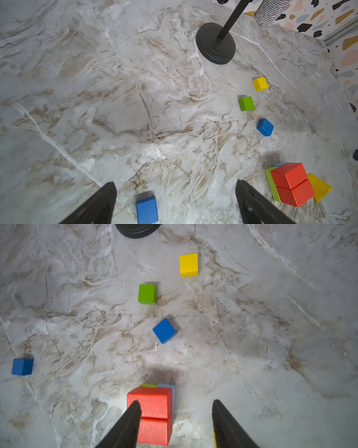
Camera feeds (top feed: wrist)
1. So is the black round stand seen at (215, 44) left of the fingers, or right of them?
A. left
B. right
B. right
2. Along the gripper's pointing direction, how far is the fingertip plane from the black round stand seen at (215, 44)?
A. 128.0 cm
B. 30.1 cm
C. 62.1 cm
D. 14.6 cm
B. 30.1 cm
